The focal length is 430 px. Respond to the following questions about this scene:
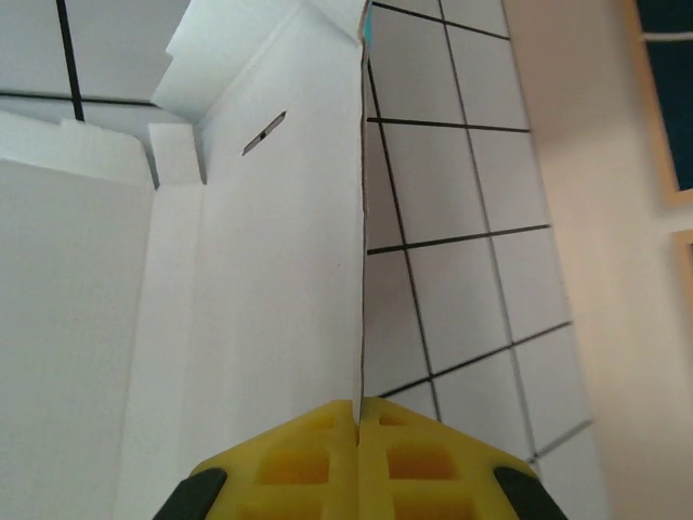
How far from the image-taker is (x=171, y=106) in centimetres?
22.9

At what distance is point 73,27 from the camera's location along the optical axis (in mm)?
221

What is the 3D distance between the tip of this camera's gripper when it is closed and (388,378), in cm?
21.2

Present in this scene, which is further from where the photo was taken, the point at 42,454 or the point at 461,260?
the point at 461,260

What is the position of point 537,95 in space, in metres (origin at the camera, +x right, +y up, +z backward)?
(0.192, 0.169, -0.427)

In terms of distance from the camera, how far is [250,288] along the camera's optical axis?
169 mm

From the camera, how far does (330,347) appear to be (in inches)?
4.74

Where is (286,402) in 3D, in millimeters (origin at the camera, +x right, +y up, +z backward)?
(-19, -44, -137)

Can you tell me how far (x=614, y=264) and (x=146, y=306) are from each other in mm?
388

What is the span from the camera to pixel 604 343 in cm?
40.5

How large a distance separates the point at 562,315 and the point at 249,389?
36.4cm

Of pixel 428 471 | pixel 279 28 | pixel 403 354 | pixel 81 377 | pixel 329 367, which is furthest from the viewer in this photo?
pixel 403 354

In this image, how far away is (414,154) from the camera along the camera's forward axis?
13.53 inches

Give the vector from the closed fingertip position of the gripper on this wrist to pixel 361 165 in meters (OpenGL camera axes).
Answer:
(0.002, 0.062, -0.025)

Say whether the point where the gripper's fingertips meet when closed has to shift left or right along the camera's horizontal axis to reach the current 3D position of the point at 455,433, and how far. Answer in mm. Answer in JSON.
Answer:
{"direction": "right", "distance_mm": 16}

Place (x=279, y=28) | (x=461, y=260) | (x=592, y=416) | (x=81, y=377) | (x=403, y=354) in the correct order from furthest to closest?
(x=592, y=416) → (x=461, y=260) → (x=403, y=354) → (x=81, y=377) → (x=279, y=28)

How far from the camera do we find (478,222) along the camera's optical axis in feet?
1.226

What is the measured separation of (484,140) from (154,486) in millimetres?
367

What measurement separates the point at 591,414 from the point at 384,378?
0.856ft

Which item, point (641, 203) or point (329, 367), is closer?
point (329, 367)

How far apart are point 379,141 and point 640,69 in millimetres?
232

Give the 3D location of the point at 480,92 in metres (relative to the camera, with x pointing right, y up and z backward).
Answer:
(0.127, 0.162, -0.402)

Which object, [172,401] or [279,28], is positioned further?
[172,401]

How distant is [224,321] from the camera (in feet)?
0.609

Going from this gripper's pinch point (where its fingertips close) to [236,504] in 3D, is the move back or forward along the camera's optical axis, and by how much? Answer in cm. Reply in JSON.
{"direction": "back", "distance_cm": 3.8}

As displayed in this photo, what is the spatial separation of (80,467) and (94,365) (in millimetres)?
46

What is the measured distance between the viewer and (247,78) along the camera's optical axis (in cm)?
19.7
